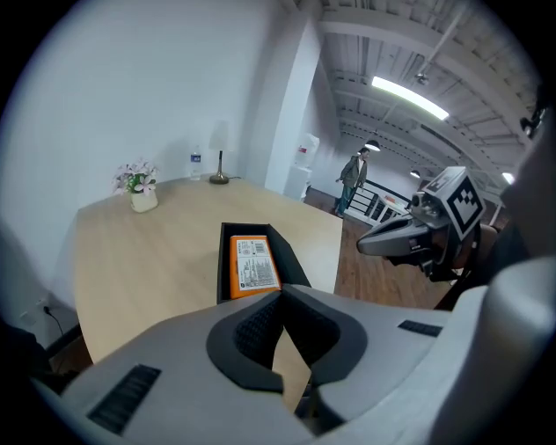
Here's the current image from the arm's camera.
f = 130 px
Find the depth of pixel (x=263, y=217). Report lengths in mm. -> around 554 mm
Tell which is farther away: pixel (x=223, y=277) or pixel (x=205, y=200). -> pixel (x=205, y=200)
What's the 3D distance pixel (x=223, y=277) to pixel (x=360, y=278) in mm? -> around 1732 mm
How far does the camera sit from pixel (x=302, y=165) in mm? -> around 1698 mm
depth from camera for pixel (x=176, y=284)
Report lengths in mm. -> around 230 mm
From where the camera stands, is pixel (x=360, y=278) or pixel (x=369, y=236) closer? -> pixel (x=369, y=236)
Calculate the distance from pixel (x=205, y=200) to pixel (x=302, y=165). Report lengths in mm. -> around 1477 mm
